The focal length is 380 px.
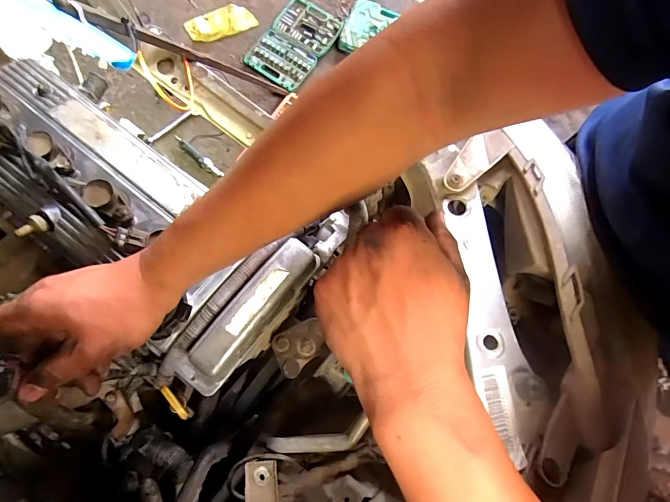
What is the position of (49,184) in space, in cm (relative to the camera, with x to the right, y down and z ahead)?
(-27.4, -6.4, 36.2)

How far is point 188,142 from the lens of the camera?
1.45 meters

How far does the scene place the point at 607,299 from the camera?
355 millimetres

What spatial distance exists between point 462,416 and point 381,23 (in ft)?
5.75

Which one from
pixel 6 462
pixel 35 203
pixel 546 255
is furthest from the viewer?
pixel 6 462

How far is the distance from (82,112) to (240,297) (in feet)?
0.98

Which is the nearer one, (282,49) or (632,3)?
(632,3)

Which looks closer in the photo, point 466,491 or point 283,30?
point 466,491

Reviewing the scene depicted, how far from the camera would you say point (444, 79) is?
0.812 feet

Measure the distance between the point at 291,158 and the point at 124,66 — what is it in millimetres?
603

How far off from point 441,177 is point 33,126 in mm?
470

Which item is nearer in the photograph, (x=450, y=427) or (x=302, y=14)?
(x=450, y=427)

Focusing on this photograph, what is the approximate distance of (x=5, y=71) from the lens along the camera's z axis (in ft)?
1.49

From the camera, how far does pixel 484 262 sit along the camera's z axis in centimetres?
36.2

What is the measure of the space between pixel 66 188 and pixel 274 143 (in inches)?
9.35

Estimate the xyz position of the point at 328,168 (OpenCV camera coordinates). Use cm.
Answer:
(-0.5, -5.9, 27.3)

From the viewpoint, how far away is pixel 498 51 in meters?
0.23

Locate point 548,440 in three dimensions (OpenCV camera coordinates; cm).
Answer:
(17.6, 15.7, 32.2)

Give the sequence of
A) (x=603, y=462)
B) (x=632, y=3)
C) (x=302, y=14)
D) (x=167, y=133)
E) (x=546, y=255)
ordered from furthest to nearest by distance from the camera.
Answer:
(x=302, y=14)
(x=167, y=133)
(x=546, y=255)
(x=603, y=462)
(x=632, y=3)

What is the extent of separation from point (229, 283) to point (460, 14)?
1.024 feet

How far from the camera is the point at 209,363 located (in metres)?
0.38

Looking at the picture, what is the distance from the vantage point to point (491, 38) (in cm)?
22.2

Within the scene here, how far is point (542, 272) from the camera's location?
377 mm
